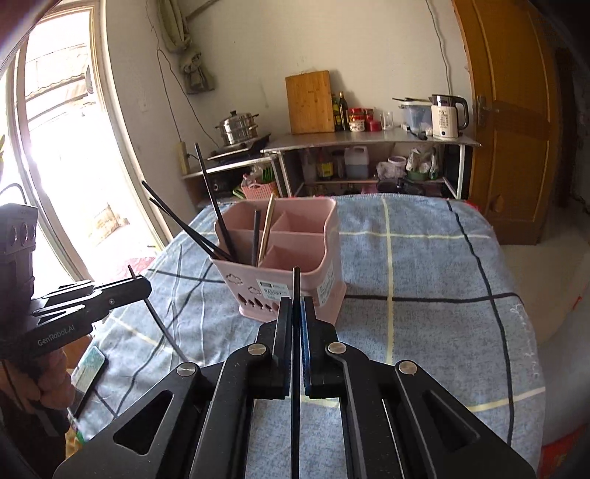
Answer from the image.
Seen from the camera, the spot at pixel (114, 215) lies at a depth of 305.1 centimeters.
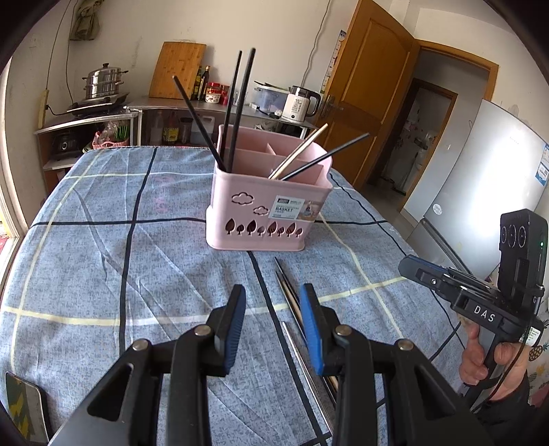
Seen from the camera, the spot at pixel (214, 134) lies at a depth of 139.0 centimeters.
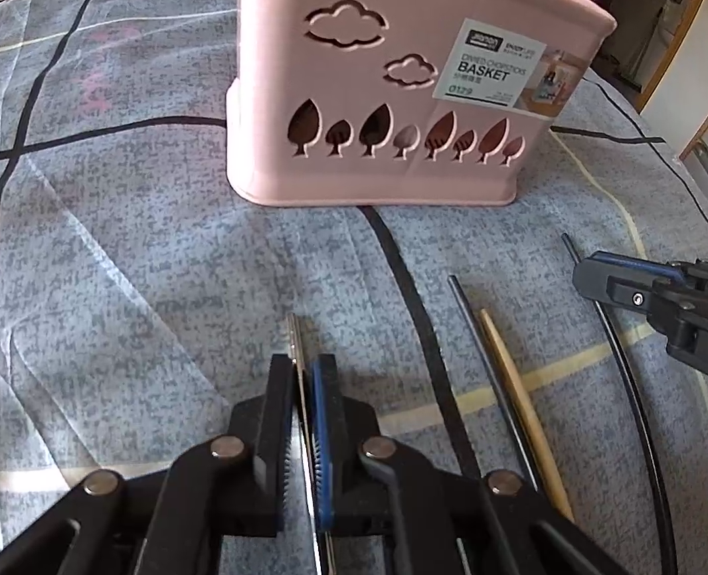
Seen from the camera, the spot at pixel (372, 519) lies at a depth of 7.0 centimeters.
